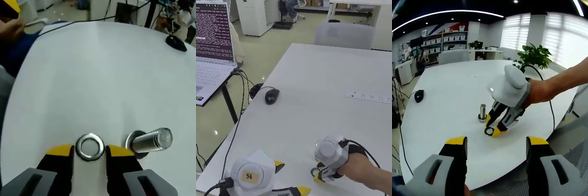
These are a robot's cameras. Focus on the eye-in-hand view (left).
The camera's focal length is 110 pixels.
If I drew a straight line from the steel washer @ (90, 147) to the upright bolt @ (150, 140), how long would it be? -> Approx. 75 millimeters.
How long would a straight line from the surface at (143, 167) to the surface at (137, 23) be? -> Approx. 2114 millimeters.
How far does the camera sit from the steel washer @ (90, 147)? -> Approx. 122 millimeters.
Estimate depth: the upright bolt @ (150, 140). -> Approx. 76 millimeters.
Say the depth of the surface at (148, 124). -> Approx. 142 millimeters.
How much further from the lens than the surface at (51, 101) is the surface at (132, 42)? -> Approx. 95 millimeters.
